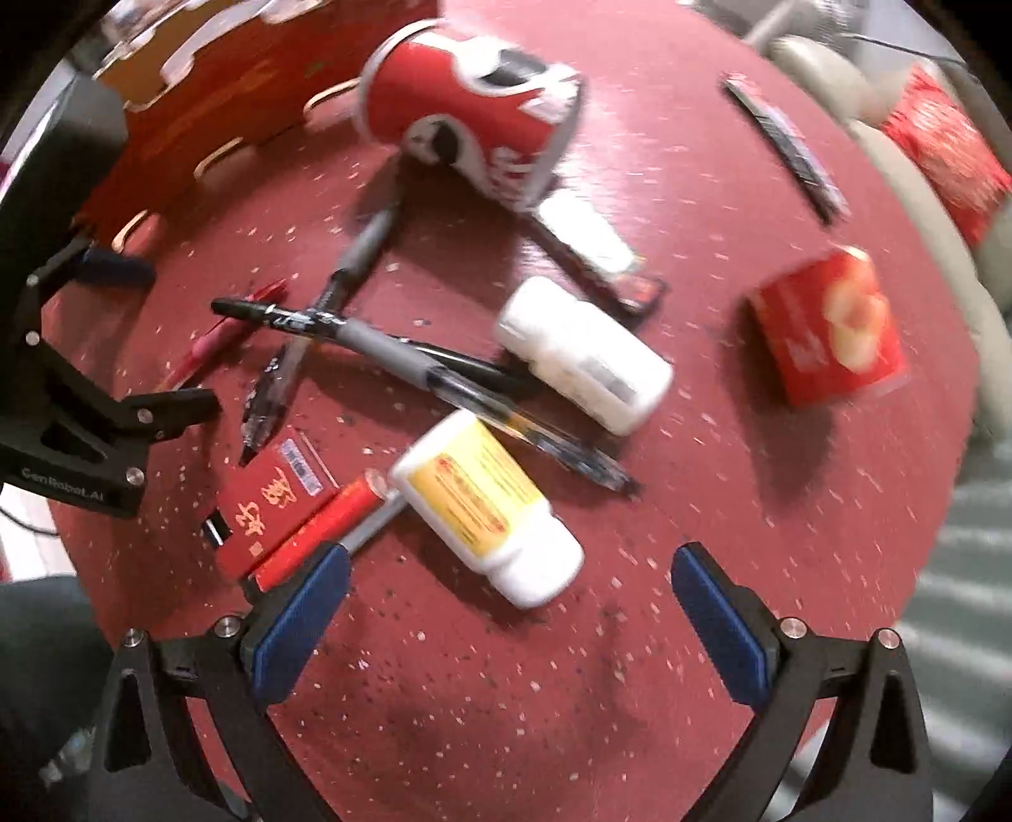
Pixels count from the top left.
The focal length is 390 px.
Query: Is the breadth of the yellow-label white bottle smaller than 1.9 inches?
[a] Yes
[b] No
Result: [a] Yes
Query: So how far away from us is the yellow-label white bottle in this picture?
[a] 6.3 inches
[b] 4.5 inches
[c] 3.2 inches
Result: [b] 4.5 inches
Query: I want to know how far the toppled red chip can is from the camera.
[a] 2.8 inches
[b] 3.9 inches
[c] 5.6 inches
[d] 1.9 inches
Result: [b] 3.9 inches
